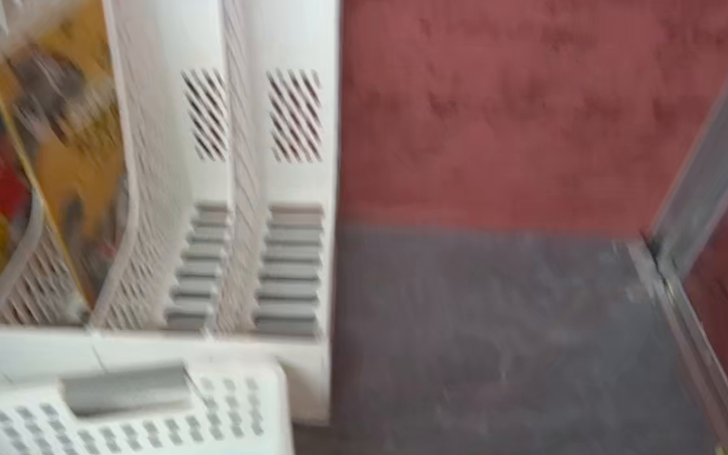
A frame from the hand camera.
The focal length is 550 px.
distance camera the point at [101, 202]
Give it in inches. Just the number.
16.9
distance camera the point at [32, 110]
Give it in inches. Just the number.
13.5
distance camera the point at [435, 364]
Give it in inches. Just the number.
18.0
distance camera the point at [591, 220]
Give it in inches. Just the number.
24.0
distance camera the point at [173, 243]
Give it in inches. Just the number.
20.6
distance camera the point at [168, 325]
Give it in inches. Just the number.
18.1
